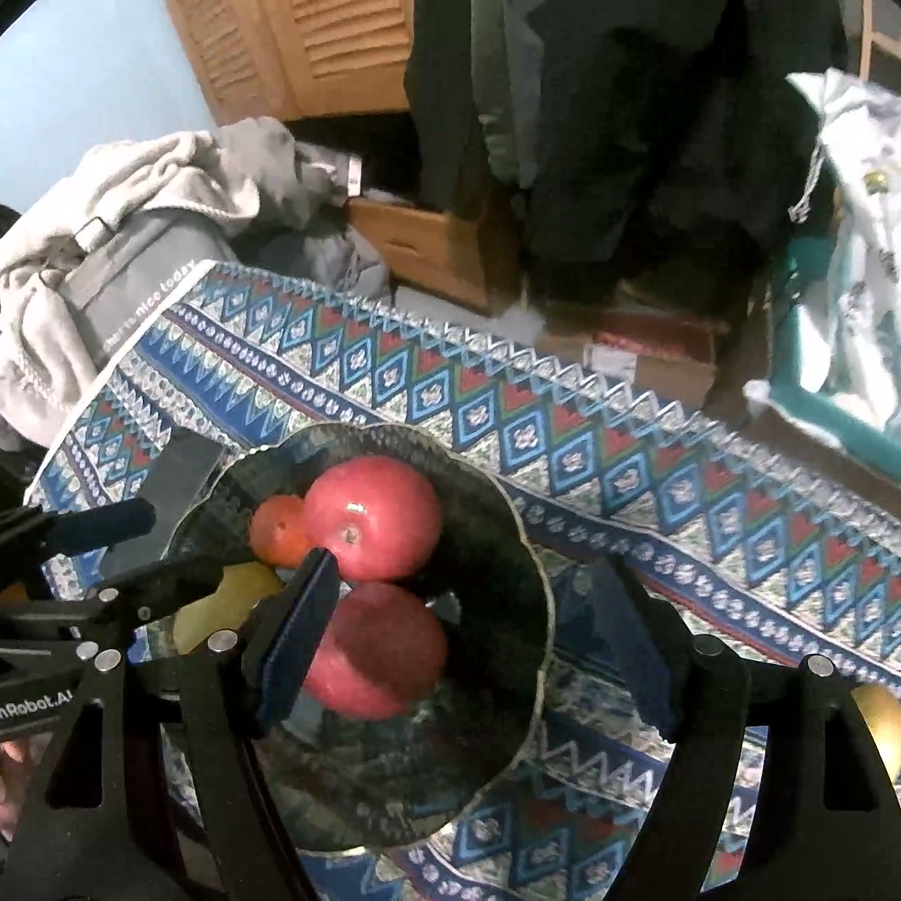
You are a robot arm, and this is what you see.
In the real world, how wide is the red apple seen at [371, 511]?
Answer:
0.073 meters
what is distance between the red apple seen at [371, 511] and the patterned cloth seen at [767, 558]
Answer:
0.227 meters
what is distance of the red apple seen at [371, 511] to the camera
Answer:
0.206 meters
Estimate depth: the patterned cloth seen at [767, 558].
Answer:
0.199 meters
